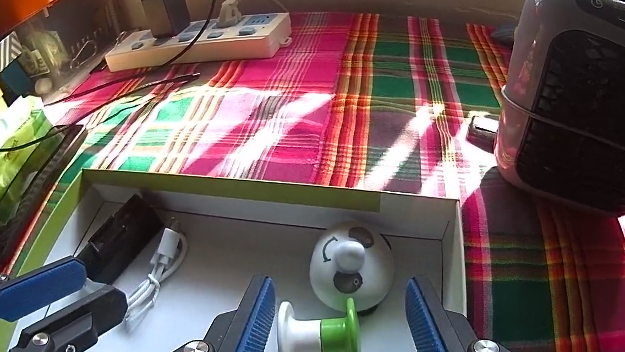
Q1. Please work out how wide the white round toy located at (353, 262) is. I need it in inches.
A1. 1.6 inches

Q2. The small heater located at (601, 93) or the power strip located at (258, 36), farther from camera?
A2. the power strip

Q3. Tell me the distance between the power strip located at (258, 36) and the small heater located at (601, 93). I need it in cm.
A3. 30.2 centimetres

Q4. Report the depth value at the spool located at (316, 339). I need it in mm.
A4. 124 millimetres

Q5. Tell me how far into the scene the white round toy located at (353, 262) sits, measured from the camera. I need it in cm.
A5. 14.7 centimetres

